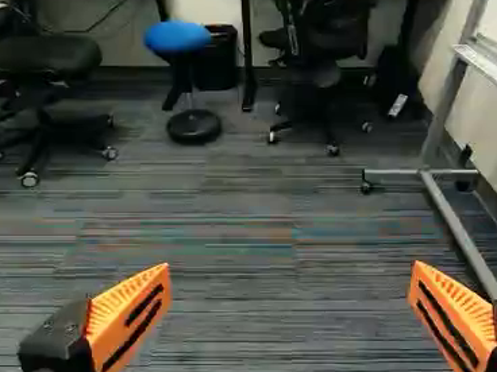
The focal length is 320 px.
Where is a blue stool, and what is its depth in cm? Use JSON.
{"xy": [176, 42], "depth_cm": 151.4}
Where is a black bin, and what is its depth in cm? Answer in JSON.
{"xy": [218, 73], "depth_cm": 239.1}
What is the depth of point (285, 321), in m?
1.067
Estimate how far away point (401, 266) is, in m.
1.242
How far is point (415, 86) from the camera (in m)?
2.096
